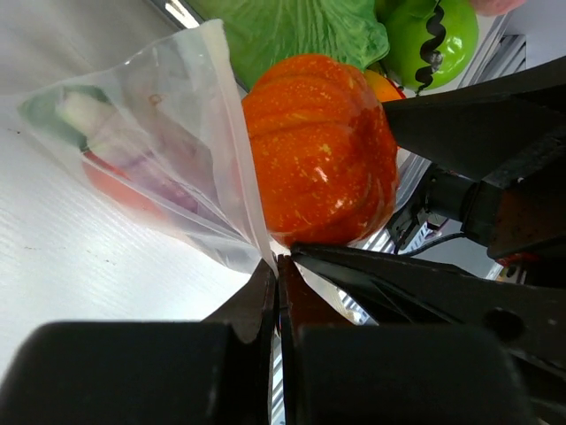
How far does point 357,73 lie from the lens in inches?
5.26

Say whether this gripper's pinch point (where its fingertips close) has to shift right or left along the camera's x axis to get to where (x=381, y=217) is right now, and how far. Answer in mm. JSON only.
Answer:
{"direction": "right", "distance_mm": 40}

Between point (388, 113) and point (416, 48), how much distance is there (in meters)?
0.180

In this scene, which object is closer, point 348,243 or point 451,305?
point 451,305

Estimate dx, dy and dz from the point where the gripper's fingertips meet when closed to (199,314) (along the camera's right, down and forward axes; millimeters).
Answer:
(-81, 77, 188)

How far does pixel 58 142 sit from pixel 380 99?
21.4cm

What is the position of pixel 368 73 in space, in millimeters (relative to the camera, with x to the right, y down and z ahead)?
(59, -100, 242)

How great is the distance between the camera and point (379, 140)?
5.46 inches

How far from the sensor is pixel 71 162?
0.226 m

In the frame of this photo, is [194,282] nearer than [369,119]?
No

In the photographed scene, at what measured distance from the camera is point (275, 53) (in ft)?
0.601

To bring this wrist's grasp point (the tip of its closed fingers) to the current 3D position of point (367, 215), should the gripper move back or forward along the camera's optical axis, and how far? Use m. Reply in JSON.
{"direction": "back", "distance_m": 0.023}

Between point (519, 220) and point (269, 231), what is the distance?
0.107 metres

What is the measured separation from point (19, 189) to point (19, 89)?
6.0cm

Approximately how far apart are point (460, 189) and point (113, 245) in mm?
432

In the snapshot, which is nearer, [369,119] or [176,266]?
[369,119]

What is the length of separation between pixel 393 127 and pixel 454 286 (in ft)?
0.291

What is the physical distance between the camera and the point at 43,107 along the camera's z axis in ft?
0.677

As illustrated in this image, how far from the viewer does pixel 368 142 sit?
13.0 cm

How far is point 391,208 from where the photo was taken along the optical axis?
14.4cm

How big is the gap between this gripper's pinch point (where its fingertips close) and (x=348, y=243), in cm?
3.3

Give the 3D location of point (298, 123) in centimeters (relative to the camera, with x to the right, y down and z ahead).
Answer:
(0.5, -3.1, 11.7)

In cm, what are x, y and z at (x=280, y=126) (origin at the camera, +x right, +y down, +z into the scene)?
(-0.1, -3.1, 11.9)

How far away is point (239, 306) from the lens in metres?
0.088

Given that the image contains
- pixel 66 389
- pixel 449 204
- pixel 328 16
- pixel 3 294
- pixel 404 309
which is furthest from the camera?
pixel 449 204

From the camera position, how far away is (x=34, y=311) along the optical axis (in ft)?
0.799

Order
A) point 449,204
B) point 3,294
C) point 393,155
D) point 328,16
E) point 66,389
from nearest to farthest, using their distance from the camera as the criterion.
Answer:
1. point 66,389
2. point 393,155
3. point 328,16
4. point 3,294
5. point 449,204
